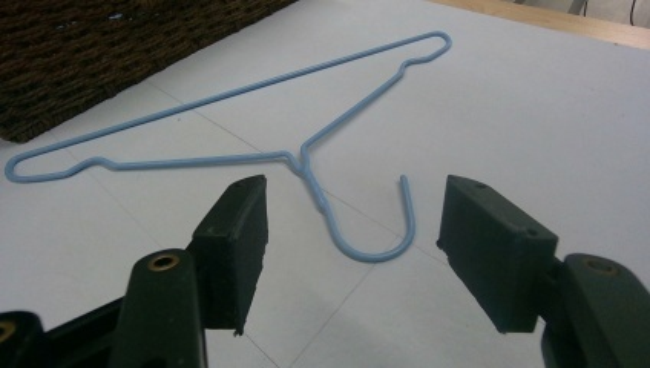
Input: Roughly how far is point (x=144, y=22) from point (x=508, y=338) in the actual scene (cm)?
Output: It's about 36.1 cm.
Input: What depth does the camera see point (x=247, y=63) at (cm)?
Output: 32.8 cm or so.
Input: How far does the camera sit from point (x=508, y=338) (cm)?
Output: About 15.0 cm from the camera.
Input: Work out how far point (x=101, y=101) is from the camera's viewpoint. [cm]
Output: The depth is 30.0 cm.
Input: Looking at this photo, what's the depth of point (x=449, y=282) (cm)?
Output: Somewhere near 17.0 cm.
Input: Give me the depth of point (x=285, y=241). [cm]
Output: It's about 19.3 cm away.
